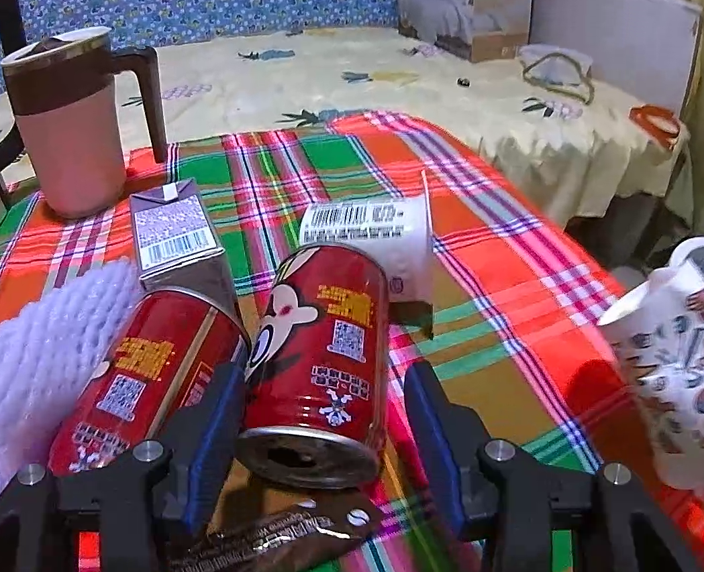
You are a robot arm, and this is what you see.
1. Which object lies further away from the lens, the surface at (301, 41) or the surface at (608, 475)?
The surface at (301, 41).
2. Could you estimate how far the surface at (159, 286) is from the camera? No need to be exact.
About 145 mm.
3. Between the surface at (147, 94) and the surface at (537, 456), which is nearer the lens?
The surface at (537, 456).
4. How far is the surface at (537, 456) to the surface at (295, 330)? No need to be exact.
About 110 mm.
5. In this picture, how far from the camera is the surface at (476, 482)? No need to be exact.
About 72 mm.
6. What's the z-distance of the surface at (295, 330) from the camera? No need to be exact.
About 132 mm.
